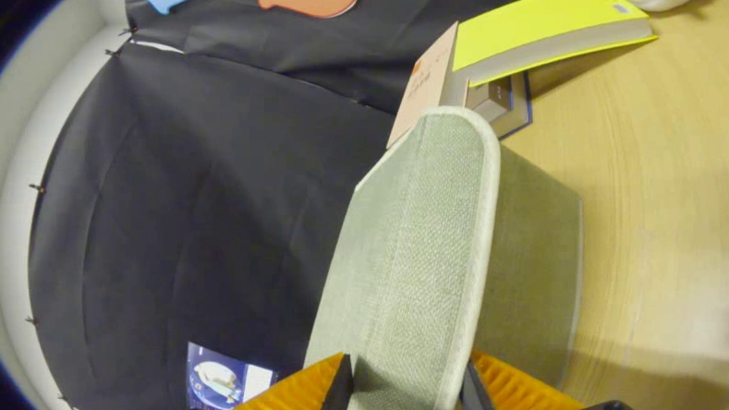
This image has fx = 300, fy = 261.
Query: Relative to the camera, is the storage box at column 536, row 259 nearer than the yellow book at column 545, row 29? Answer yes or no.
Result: yes
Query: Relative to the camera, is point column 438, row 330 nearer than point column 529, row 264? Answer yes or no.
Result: yes
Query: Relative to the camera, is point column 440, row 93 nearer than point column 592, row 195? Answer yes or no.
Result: no
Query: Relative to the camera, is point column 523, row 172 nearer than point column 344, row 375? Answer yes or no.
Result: no
